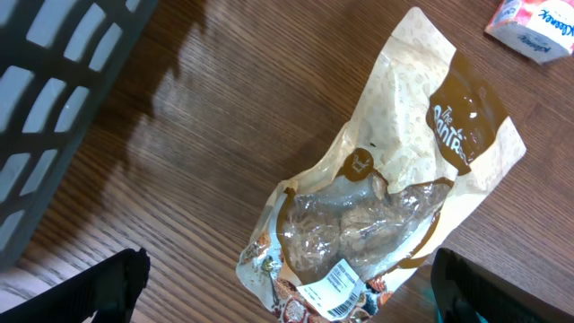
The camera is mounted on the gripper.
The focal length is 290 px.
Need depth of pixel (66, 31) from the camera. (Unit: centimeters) 11.3
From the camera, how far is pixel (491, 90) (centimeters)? 20.2
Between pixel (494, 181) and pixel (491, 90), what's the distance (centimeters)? 7.4
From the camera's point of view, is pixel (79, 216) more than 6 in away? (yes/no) yes
